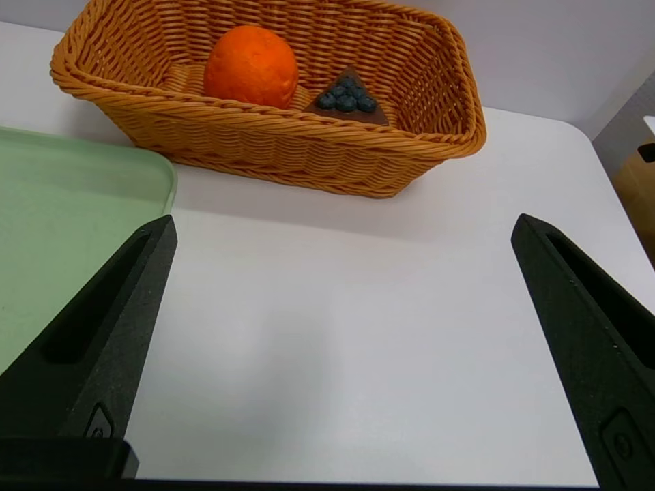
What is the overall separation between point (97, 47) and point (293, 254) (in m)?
0.21

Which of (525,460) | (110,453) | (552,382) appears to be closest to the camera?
(110,453)

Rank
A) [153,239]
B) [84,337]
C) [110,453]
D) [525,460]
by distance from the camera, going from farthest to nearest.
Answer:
[525,460] > [153,239] > [84,337] > [110,453]

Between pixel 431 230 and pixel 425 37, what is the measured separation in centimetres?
18.4

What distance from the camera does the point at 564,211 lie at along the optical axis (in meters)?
0.42

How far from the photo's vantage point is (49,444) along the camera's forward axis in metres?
0.06

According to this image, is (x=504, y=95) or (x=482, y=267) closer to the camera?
(x=482, y=267)

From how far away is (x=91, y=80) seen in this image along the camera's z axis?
0.27m

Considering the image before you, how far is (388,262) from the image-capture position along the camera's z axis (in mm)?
344

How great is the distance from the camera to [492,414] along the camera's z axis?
0.28 metres

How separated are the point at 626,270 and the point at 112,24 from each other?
1.531 ft

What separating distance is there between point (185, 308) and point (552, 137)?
42.5 centimetres

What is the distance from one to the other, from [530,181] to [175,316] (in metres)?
0.35

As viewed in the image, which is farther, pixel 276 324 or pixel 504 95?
pixel 504 95

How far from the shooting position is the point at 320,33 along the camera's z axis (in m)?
0.42

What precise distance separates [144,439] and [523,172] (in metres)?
0.40

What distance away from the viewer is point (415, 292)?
1.083ft

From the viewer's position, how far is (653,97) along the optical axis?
1282mm

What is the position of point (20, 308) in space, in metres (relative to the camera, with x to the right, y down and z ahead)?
(-0.188, 0.039, 0.260)

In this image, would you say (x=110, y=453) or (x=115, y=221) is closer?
(x=110, y=453)

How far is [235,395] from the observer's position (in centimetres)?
25.5

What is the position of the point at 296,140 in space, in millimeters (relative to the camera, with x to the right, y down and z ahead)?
(-22, -72, 308)

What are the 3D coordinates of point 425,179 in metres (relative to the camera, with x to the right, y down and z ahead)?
(0.089, -0.060, 0.412)
